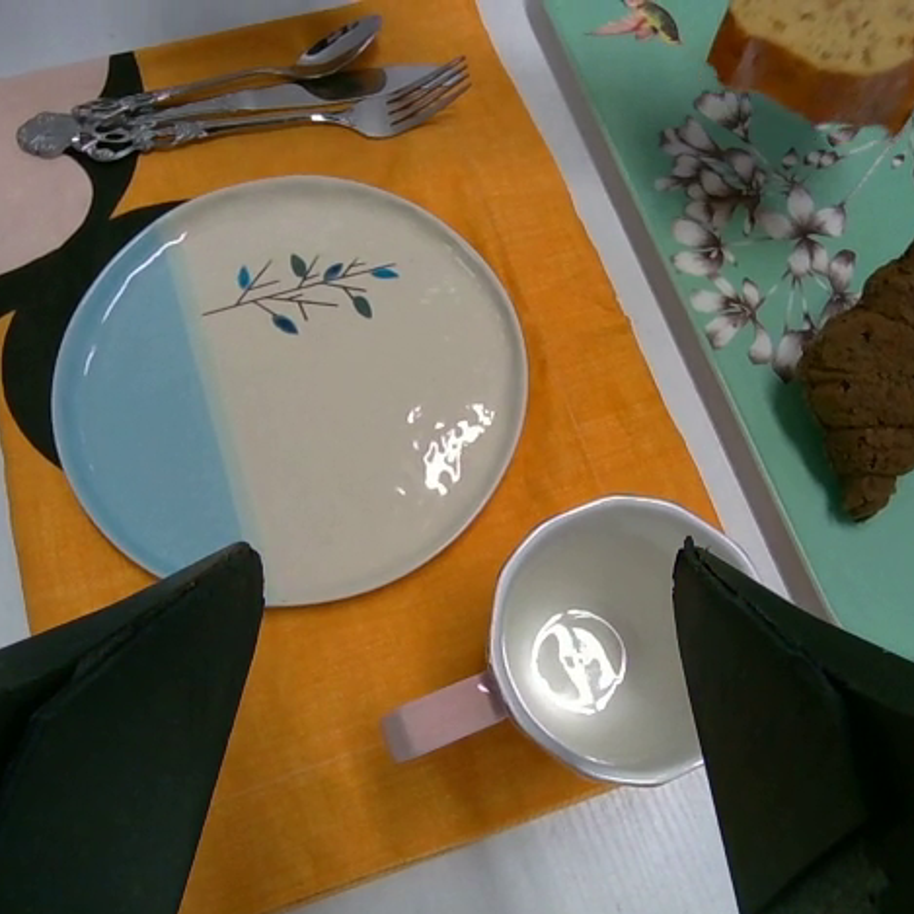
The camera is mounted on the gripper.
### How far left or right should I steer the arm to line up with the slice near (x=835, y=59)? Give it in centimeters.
Right 13.5 centimeters

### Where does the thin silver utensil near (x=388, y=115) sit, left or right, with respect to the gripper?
Left

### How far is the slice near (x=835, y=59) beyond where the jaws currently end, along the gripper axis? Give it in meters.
Roughly 0.231 meters

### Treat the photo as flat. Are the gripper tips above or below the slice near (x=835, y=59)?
Below

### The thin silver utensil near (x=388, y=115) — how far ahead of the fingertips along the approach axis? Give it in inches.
Roughly 12.5 inches

